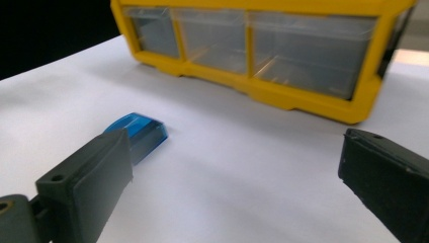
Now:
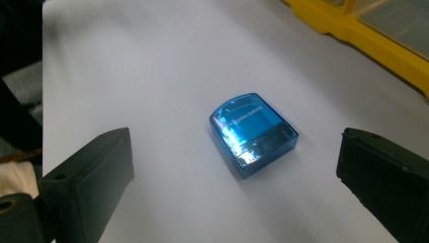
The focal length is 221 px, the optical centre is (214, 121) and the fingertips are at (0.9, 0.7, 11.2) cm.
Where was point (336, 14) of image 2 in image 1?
[179, 63]
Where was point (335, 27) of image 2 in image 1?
[181, 69]
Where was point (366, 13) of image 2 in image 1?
[194, 58]
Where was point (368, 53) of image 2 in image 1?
[204, 77]
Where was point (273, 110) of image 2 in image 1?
[146, 118]
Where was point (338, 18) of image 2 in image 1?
[181, 64]
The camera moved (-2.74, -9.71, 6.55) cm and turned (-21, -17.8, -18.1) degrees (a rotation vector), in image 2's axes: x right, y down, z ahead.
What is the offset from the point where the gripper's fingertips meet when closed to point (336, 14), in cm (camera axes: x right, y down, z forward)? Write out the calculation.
Match in image 1: (179, 63)
Lens distortion: small
Without the rotation = (179, 63) rotated by (21, 17.8, 18.1) degrees = (287, -37)
Disparity in y = -37 - 14 = -51 px
Pixels from centre = -37 - 121 = -158 px
Depth = (focal length · move down - pixels from centre · move ahead) / disparity = (221 · (-9.71) - (-158) · 6.55) / (-51) = (-2145.91 - (-1034.9)) / (-51) = -1111.01 / (-51) = 21.8 cm
Right of the camera ≈ 12.2 cm
Down from the camera ≈ -10.6 cm
Offset = (right, down, depth) - fingertips = (12.2, -10.6, 21.8) - (0.9, 0.7, 11.2) = (11.3, -11.3, 10.6) cm
Between the fingers? no
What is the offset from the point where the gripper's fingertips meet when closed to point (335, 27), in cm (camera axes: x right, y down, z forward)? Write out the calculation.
Match in image 1: (181, 69)
Lens distortion: small
Without the rotation = (181, 69) rotated by (21, 17.8, 18.1) degrees = (286, -28)
Disparity in y = -28 - 27 = -55 px
Pixels from centre = -28 - 121 = -149 px
Depth = (focal length · move down - pixels from centre · move ahead) / disparity = (221 · (-9.71) - (-149) · 6.55) / (-55) = (-2145.91 - (-975.95)) / (-55) = -1169.96 / (-55) = 21.3 cm
Right of the camera = (x - centre x) · depth / focal length = (335 - 214) · 21.3 / 221 = 11.7 cm
Down from the camera = (y - centre y) · depth / focal length = (27 - 121) · 21.3 / 221 = -9.1 cm
Offset = (right, down, depth) - fingertips = (11.7, -9.1, 21.3) - (0.9, 0.7, 11.2) = (10.8, -9.8, 10.1) cm
Between the fingers? no
